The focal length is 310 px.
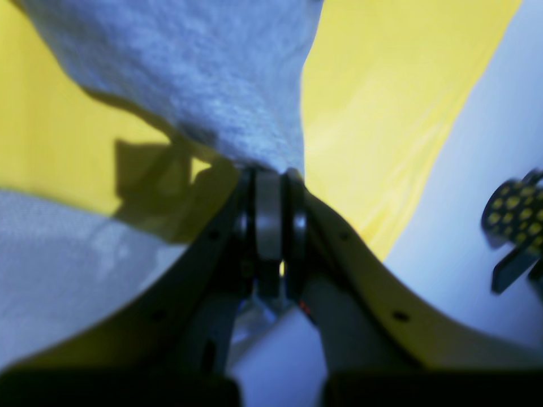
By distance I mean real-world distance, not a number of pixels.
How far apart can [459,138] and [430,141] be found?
5.5cm

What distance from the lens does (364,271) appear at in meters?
0.070

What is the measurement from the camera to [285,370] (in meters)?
0.318

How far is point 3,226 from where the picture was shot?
17.0cm

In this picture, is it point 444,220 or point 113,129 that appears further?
point 444,220

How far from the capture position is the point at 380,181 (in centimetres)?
28.5

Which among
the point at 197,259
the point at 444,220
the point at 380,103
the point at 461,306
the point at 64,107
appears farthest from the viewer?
the point at 461,306

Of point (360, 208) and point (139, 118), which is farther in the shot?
point (360, 208)

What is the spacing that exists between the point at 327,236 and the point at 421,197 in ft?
0.928

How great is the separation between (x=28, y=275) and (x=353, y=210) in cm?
24.1

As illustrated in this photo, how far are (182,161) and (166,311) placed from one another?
0.144 meters

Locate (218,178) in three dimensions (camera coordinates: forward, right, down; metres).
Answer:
(0.196, -0.033, -0.016)

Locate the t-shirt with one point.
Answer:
[195,57]

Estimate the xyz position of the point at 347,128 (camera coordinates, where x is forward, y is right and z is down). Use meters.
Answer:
(0.245, 0.060, -0.060)

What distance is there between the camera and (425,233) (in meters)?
0.364

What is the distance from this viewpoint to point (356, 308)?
0.207ft

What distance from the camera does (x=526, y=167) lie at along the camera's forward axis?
1.477ft

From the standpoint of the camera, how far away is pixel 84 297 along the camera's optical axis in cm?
20.5
